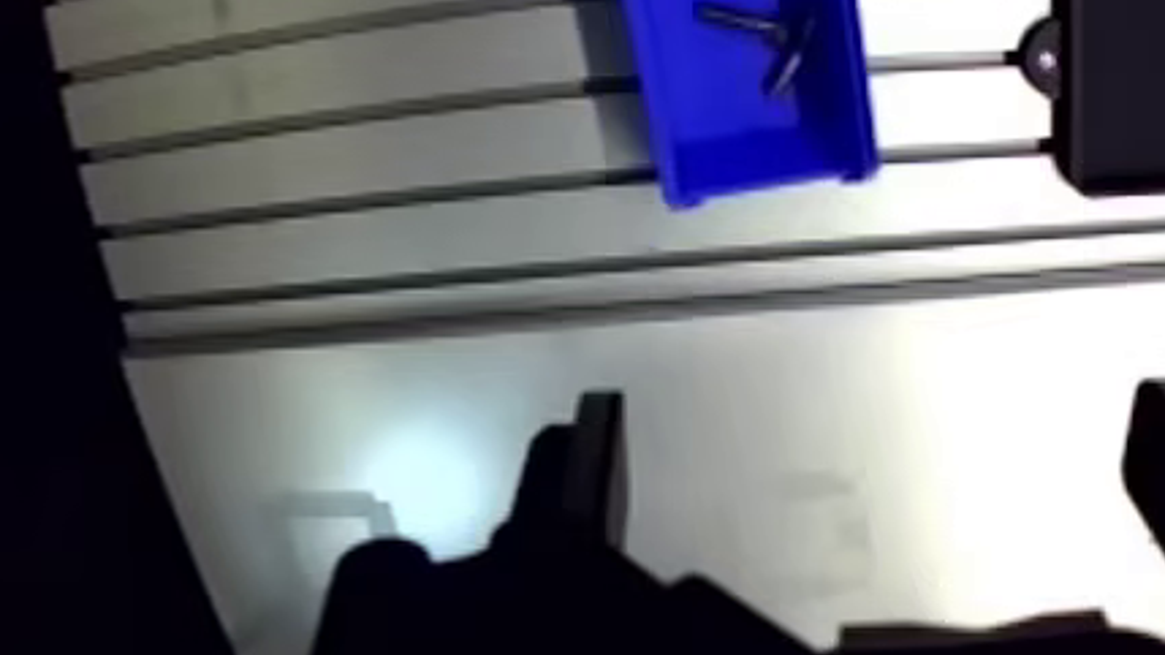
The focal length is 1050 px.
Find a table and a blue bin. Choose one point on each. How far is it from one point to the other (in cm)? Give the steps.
Table: pixel (313, 96), depth ≈ 53.8 cm
Blue bin: pixel (707, 123), depth ≈ 53.8 cm
Difference across the image ≈ 21.6 cm
Depth difference = 53.8 - 53.8 = 0.0 cm
Total distance = sqrt(difference across the image^2 + depth difference^2) = sqrt(21.6^2 + 0.0^2) = 21.6 cm
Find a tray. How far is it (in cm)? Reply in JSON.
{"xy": [1131, 39], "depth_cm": 51.2}
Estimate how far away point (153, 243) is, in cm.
57.3
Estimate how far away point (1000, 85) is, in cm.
52.9
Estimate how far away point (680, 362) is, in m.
0.589
